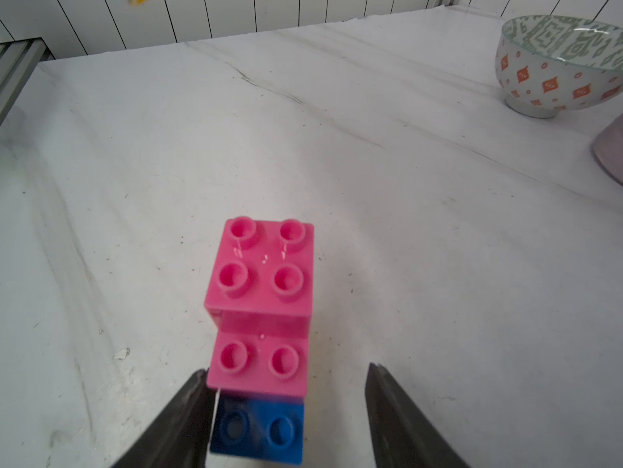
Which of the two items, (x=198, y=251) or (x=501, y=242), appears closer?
(x=198, y=251)

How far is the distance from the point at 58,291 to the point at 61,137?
0.563ft

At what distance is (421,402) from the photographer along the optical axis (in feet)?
0.436

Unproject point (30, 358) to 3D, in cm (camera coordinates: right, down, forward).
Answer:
(-15.1, 6.2, 12.6)

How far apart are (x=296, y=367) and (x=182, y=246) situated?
132 millimetres

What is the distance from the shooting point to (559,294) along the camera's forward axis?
0.173 metres

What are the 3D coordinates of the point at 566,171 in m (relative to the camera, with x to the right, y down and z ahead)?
(0.212, -0.049, 0.241)

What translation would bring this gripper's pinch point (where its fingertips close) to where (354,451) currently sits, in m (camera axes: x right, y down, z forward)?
(0.027, 0.040, 0.025)

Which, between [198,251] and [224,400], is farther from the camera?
[198,251]

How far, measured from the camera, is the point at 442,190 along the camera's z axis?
21.9cm

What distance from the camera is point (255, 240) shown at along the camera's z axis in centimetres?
8.6

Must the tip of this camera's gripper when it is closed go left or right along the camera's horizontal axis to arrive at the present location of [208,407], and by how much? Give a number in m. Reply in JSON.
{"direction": "left", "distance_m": 0.024}

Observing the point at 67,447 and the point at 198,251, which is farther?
the point at 198,251

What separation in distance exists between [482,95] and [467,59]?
9.1 centimetres

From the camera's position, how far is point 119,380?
125 mm

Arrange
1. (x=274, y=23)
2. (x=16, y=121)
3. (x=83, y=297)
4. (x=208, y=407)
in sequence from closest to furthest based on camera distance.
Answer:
(x=208, y=407) → (x=83, y=297) → (x=16, y=121) → (x=274, y=23)

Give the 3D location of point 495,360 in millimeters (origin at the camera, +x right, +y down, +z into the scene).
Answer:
(96, 62, 148)

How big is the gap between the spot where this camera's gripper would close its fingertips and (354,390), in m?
0.053

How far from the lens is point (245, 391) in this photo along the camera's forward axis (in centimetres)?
7.4

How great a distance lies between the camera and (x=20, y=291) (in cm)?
14.6

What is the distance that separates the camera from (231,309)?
0.241ft

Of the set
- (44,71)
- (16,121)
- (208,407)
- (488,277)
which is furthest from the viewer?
(44,71)

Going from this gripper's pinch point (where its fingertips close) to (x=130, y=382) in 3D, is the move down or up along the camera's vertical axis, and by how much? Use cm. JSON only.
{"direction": "down", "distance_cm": 2.0}

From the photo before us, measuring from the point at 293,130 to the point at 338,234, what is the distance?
0.405 ft

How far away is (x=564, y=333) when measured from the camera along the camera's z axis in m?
0.159

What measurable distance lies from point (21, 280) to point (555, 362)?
0.313m

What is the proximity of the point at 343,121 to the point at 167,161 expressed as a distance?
17.2 cm
